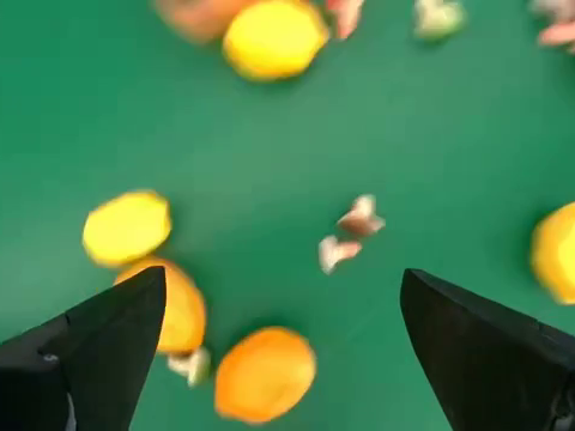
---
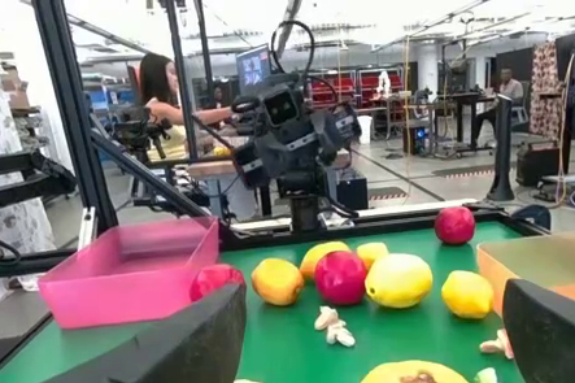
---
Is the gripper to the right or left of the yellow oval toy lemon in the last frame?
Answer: left
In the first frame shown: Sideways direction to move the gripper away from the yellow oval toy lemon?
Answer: right
